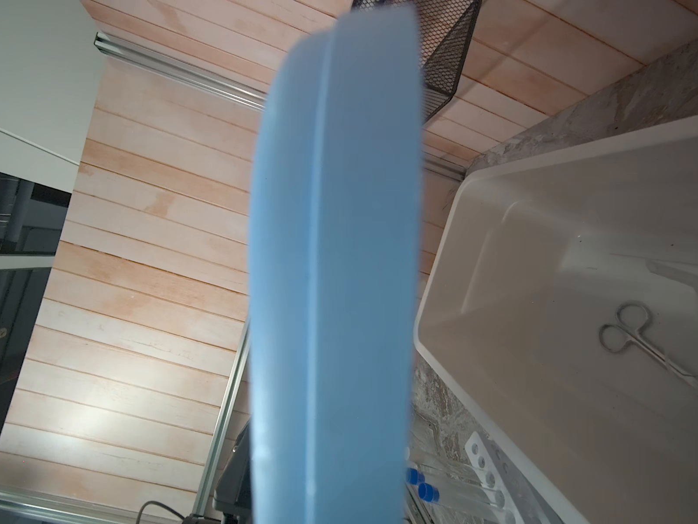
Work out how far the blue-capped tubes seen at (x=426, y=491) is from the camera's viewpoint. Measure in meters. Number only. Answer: 0.336
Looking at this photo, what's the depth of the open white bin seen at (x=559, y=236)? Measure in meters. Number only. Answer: 0.430
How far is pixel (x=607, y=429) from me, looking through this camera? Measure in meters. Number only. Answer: 0.318
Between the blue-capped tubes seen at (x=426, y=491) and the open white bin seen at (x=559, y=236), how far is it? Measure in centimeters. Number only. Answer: 35.2
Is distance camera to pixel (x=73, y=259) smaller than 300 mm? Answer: nope
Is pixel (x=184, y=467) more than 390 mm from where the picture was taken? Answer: yep
